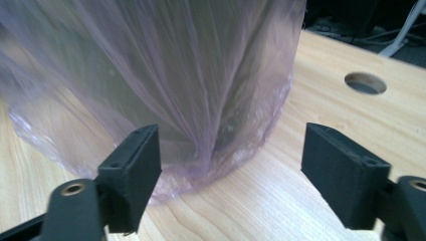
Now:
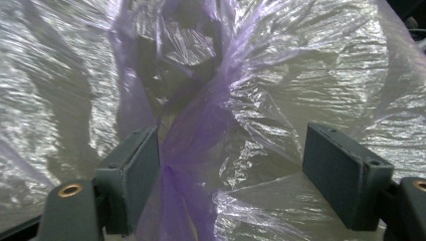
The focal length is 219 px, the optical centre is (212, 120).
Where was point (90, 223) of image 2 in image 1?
on the gripper
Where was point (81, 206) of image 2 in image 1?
on the gripper
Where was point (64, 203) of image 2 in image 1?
on the gripper
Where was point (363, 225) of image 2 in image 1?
on the gripper
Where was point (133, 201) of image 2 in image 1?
on the gripper
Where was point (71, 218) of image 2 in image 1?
on the gripper
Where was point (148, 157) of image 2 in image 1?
on the gripper
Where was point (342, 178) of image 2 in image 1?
on the gripper
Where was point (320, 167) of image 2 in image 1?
on the gripper
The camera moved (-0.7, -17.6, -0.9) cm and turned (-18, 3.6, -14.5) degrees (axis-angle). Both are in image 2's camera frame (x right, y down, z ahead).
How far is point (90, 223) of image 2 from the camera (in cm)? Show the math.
Same point in image 1: it moves with the camera, so can't triangulate
Depth by eye ≈ 4.9 cm
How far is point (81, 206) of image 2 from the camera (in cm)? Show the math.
Same point in image 1: it moves with the camera, so can't triangulate
Depth by eye ≈ 5.4 cm
